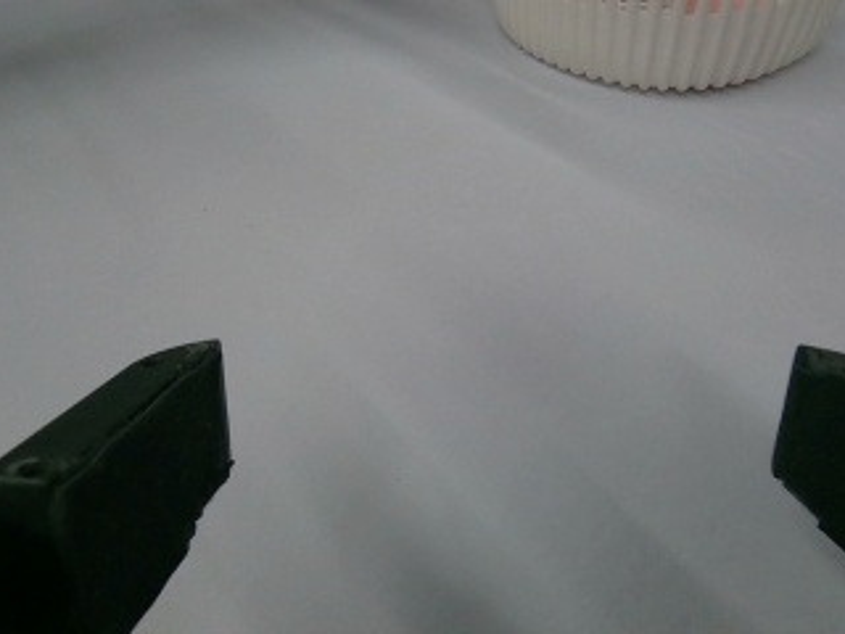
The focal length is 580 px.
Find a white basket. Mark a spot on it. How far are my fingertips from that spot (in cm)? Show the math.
Where the fingertips would meet: at (488, 350), depth: about 11.2 cm
White basket: at (666, 46), depth: about 21.0 cm
Ahead = object depth - fingertip depth = 21.0 - 11.2 = 9.8 cm
Right of the fingertips: about 7.3 cm
Down from the fingertips: about -10.6 cm
Straight-line distance = sqrt(ahead^2 + right^2 + down^2) = sqrt(9.8^2 + 7.3^2 + (-10.6)^2) = 16.2 cm
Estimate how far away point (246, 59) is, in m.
0.291
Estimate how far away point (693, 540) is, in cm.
12.1
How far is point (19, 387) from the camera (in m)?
0.170
